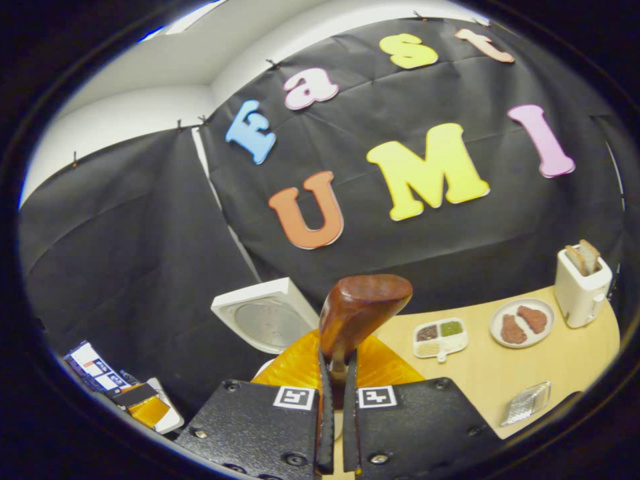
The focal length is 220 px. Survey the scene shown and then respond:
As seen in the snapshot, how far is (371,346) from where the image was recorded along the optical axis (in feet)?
0.357

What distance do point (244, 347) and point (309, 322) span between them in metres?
1.002

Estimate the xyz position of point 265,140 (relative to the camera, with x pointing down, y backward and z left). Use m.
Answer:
(-0.493, -0.822, 0.247)

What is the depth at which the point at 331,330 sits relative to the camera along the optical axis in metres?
0.087

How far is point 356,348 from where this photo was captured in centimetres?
10.3

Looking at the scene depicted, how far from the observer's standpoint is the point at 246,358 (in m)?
1.120

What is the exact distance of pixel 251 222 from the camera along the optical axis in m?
0.956

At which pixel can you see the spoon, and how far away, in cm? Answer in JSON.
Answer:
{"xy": [360, 313], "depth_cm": 7.3}

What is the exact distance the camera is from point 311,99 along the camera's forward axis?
71.5 centimetres

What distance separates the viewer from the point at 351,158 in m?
0.750

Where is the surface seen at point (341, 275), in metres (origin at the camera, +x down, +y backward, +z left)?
(0.173, -0.899, -0.089)

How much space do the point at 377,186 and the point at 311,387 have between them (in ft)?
2.476

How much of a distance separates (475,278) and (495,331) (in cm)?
27.2

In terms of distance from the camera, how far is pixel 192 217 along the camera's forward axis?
952mm

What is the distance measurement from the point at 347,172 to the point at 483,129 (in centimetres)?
56.0

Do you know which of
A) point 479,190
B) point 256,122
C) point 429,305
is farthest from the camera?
point 256,122

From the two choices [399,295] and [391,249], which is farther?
[391,249]

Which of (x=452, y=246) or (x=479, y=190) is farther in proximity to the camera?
(x=452, y=246)
